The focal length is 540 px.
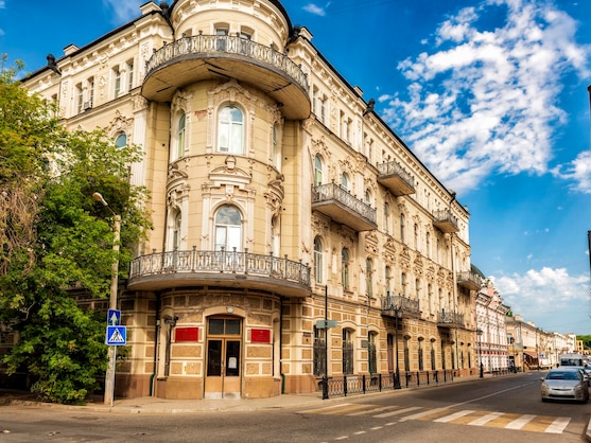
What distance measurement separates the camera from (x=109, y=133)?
85.9ft

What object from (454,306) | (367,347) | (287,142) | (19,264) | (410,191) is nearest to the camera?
(19,264)

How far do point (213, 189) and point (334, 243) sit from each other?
31.0 ft

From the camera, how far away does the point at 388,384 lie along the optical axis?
32.3m

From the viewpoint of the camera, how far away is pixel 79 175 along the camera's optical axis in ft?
68.1

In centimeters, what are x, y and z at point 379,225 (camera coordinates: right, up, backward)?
(542, -24, -3498)

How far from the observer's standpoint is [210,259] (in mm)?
20149

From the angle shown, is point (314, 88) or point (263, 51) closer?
point (263, 51)

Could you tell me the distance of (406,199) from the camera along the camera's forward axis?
40.8 metres

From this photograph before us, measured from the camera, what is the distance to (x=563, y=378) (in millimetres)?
23211

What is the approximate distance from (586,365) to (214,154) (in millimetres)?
50990

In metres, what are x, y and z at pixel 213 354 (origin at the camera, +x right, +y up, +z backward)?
(-3.13, -5.11, -20.66)

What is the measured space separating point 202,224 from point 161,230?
2.94m

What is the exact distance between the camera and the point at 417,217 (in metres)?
43.3

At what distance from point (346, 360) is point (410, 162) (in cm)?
2034

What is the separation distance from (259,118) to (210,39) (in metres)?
3.78

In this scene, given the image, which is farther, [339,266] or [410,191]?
[410,191]

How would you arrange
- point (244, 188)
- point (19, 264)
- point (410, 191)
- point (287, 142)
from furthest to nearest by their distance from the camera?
point (410, 191)
point (287, 142)
point (244, 188)
point (19, 264)

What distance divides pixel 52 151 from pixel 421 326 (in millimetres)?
29596

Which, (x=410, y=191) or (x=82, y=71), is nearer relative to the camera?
(x=82, y=71)

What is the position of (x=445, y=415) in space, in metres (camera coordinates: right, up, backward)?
(4.52, -5.88, -16.37)

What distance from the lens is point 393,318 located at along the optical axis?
35.1 m

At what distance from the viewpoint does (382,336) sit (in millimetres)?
33353
